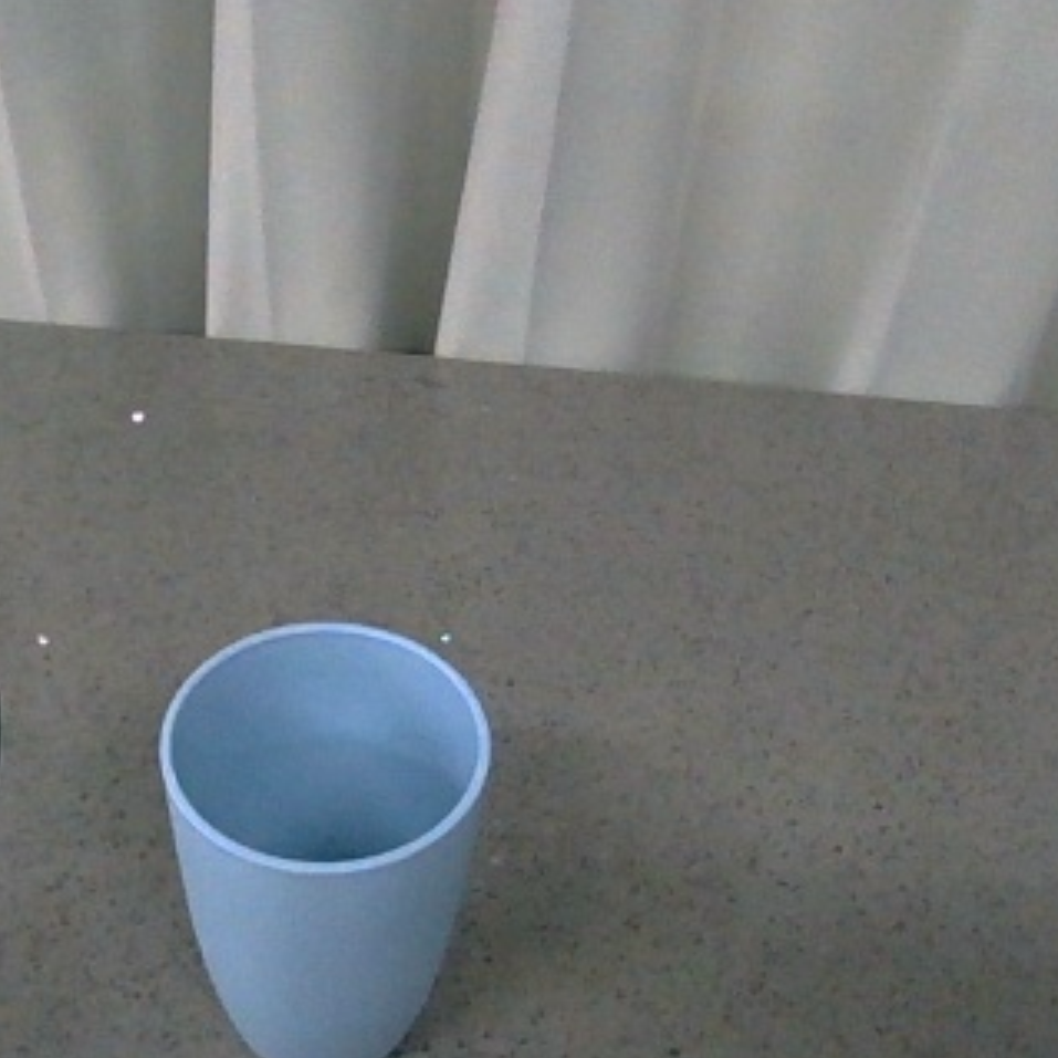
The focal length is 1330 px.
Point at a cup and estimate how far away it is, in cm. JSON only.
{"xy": [323, 751], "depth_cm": 36.8}
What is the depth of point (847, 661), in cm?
49.5
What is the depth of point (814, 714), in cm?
47.1
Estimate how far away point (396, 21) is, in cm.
59.3
